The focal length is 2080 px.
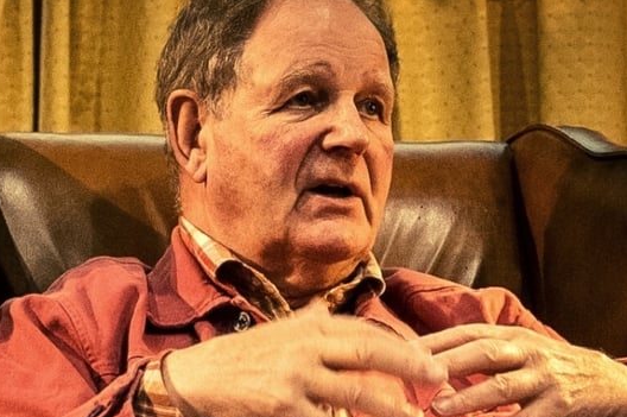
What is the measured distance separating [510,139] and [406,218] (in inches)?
11.4

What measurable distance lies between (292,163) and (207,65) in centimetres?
20

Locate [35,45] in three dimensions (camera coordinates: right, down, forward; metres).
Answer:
(-0.49, -0.29, 3.69)

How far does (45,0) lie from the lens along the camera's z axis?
12.0 ft

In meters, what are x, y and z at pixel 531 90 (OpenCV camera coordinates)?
(0.42, -0.23, 4.05)

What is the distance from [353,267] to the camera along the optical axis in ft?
7.75

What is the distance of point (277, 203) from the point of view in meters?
2.21

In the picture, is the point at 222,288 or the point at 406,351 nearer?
the point at 406,351

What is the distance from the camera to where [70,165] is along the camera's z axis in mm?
2669

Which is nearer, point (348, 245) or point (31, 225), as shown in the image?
point (348, 245)

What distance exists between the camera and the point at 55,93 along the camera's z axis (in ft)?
11.8

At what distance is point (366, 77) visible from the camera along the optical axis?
230 centimetres

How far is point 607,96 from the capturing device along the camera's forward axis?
392 centimetres

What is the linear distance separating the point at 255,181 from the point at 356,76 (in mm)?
166

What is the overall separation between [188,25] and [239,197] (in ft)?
0.89

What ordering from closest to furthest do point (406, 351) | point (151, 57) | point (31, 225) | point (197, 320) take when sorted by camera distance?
point (406, 351), point (197, 320), point (31, 225), point (151, 57)

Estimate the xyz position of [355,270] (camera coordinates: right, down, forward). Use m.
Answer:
(0.05, 0.07, 2.38)

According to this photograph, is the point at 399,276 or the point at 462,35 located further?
the point at 462,35

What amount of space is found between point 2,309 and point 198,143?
1.09 feet

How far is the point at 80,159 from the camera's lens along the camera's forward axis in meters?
2.69

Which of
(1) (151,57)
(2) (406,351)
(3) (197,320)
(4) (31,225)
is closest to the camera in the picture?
(2) (406,351)

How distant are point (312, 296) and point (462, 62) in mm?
1654

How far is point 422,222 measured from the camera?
2.86 meters
